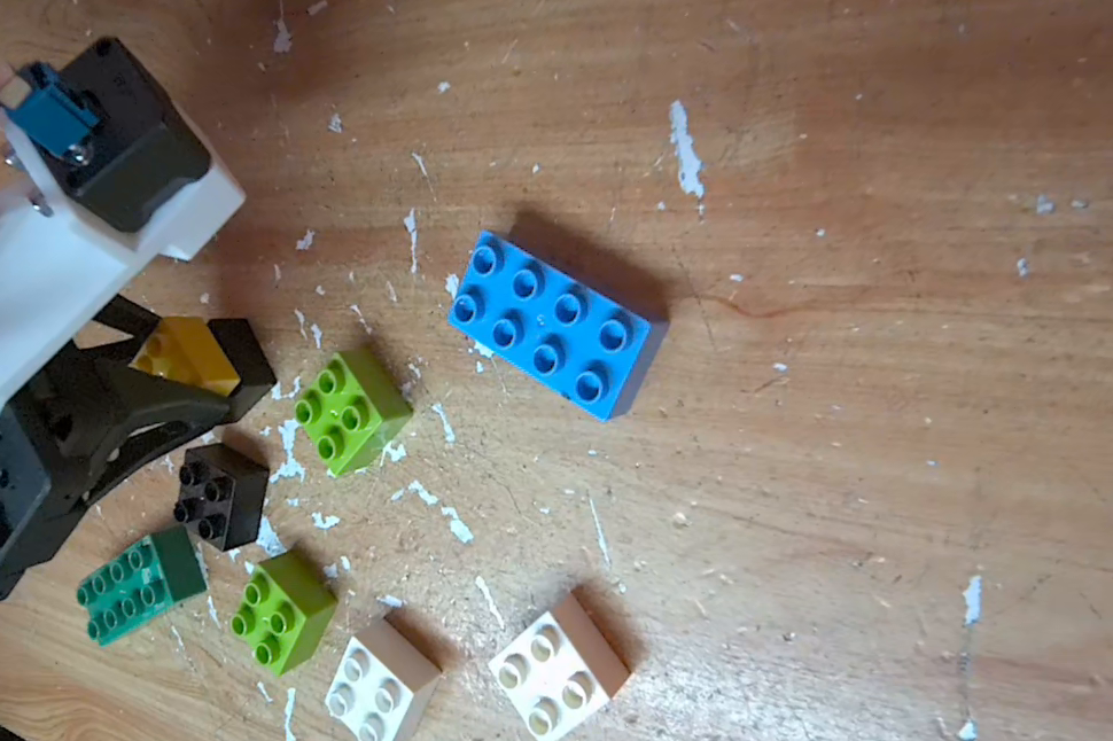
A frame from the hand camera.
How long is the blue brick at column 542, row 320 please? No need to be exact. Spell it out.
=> Sixty-six millimetres
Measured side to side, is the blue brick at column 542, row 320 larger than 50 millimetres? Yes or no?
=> No
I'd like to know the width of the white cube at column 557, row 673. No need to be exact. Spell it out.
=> Thirty-seven millimetres
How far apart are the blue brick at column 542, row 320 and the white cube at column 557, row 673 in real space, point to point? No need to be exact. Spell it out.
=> One hundred five millimetres
